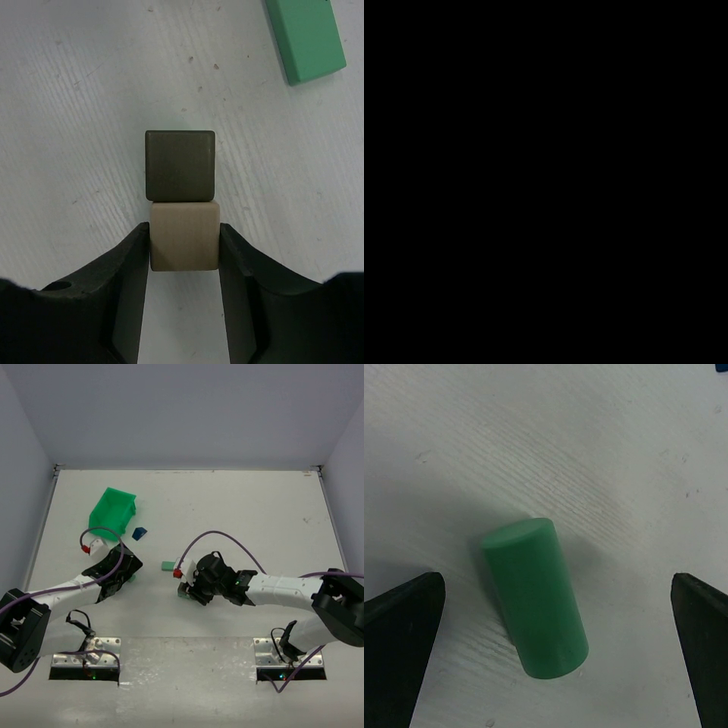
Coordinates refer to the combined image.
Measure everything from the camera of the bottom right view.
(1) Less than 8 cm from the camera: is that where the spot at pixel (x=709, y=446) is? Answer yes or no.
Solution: No.
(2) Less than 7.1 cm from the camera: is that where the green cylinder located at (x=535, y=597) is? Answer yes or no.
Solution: No.
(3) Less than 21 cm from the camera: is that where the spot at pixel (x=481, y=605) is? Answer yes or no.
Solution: Yes.
